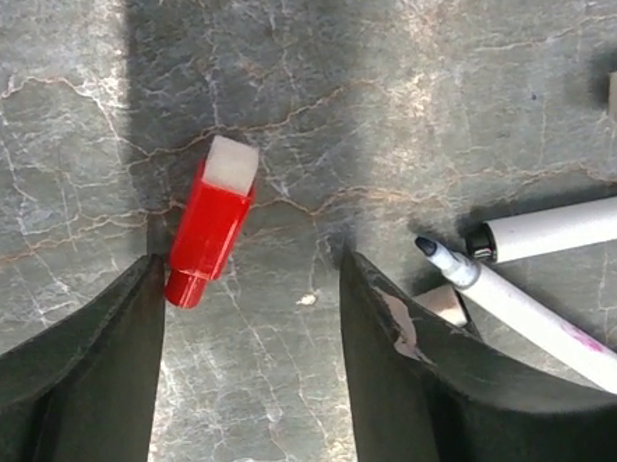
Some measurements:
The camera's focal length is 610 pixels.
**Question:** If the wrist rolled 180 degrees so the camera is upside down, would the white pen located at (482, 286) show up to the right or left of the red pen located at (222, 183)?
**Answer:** left

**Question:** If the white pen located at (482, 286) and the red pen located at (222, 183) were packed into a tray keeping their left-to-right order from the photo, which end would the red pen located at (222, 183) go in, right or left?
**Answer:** left

